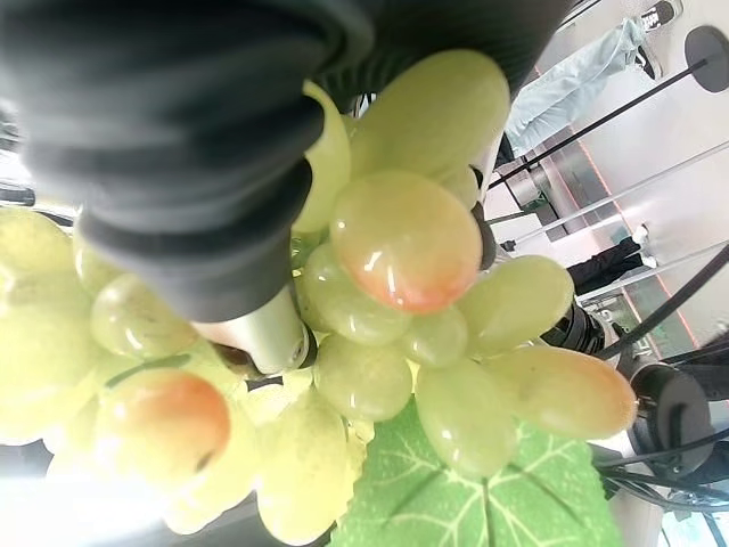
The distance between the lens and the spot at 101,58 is 1.5 in.
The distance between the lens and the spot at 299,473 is 3.8 in.
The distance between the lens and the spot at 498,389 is 3.9 in.
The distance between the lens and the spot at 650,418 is 11.0 in.
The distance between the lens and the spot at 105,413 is 3.0 in.
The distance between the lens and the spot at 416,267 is 2.7 in.
